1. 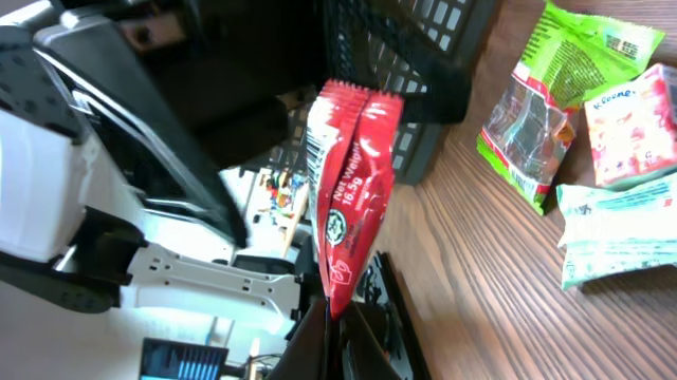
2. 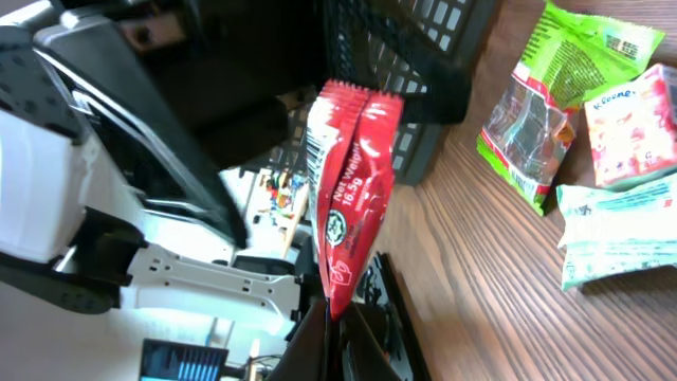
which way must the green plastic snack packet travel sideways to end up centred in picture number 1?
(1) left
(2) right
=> 1
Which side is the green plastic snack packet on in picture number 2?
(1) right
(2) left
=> 1
